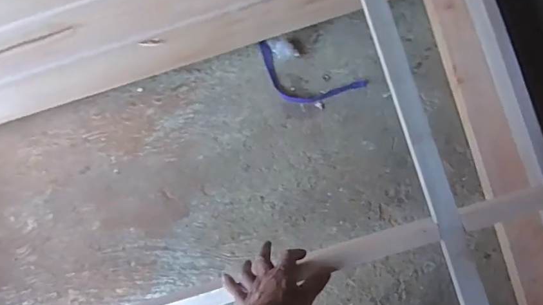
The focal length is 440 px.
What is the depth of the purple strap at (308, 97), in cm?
119.4
